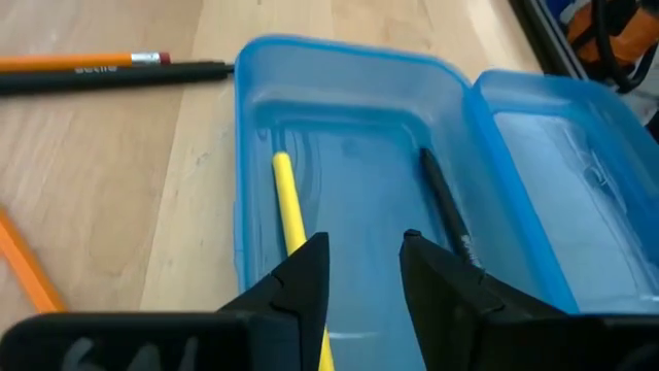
the black pen seen at column 458, row 236 lateral displacement - right 63 millimeters
jaw alignment to the orange pencil seen at column 22, row 259 - left 128 millimeters and down 14 millimeters
